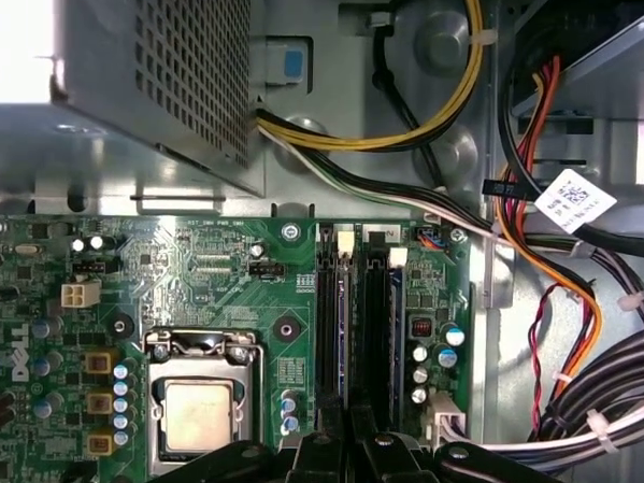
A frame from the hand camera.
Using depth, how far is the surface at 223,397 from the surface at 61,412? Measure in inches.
3.0
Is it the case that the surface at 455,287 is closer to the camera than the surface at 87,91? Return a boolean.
false
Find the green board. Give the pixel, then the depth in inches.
213,271, 7.4 in
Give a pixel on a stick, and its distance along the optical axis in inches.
343,324, 7.0 in
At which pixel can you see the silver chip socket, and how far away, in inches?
198,410, 7.2 in
